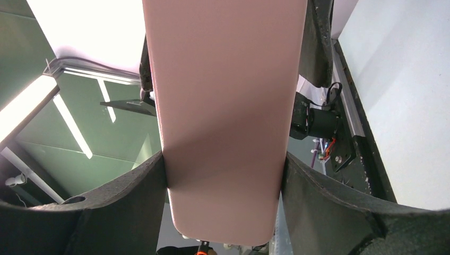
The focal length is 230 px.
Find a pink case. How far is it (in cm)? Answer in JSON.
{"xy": [225, 43], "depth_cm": 9.7}
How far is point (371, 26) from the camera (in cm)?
45.1
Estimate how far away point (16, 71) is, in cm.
124.4
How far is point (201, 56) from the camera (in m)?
0.101
